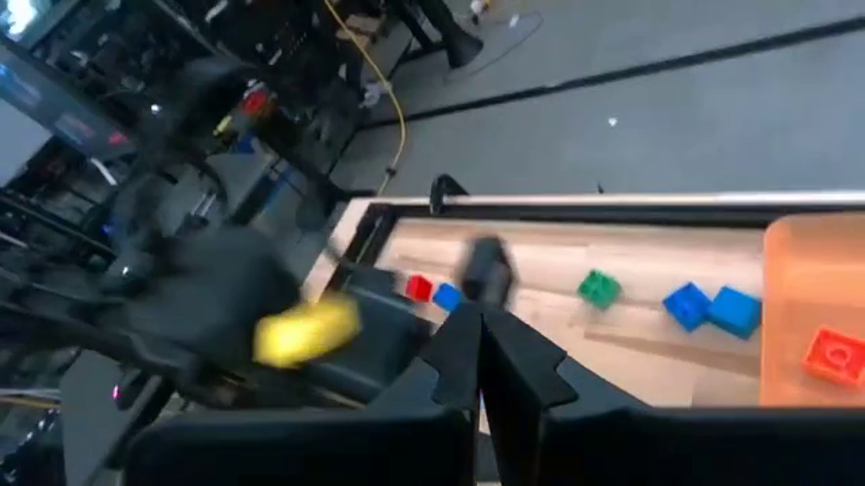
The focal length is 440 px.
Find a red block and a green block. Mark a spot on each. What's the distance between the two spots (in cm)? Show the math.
Red block: pixel (421, 286), depth: about 62.5 cm
Green block: pixel (599, 286), depth: about 46.0 cm
Difference across the image: about 19.5 cm
Depth difference = 62.5 - 46.0 = 16.5 cm
Total distance = sqrt(difference across the image^2 + depth difference^2) = sqrt(19.5^2 + 16.5^2) = 25.5 cm
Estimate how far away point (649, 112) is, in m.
1.776
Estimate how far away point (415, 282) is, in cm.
62.9
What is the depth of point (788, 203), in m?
0.398
